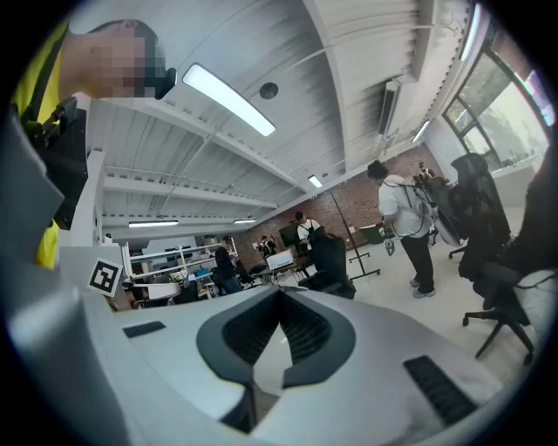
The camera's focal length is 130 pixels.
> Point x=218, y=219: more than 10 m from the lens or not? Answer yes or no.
No.
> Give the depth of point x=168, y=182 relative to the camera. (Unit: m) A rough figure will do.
2.1
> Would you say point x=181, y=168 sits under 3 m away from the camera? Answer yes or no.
Yes.
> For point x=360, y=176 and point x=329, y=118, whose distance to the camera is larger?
point x=360, y=176
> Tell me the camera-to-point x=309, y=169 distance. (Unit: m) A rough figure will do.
3.7
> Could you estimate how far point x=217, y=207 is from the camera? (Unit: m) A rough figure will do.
4.0
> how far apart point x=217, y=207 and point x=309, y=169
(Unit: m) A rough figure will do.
3.1
